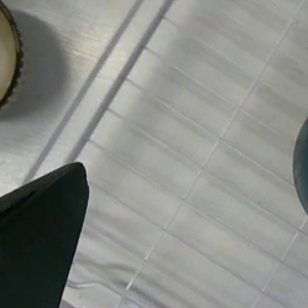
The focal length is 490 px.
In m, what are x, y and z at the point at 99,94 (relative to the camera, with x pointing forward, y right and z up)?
(0.405, -0.043, 0.048)

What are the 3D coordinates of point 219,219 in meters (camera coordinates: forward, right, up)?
(0.397, 0.054, -0.053)

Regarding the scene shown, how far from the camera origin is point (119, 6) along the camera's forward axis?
40.0cm

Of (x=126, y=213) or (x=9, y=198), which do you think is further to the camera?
(x=126, y=213)

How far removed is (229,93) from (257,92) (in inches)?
0.92

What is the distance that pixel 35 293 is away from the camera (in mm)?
123

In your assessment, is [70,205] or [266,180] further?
[266,180]

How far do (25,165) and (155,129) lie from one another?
10.8 centimetres

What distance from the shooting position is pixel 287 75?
1.262 feet

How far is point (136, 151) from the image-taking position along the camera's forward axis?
15.89 inches

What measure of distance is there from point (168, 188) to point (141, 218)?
0.032 m

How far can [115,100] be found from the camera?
1.325 feet

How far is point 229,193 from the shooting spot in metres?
0.395

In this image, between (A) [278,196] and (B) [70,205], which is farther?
(A) [278,196]

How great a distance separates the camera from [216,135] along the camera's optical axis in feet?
1.294

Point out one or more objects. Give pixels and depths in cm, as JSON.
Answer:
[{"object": "rack", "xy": [208, 68], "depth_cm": 39.3}]

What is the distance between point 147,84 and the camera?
1.312 feet

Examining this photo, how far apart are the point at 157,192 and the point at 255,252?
9.3cm
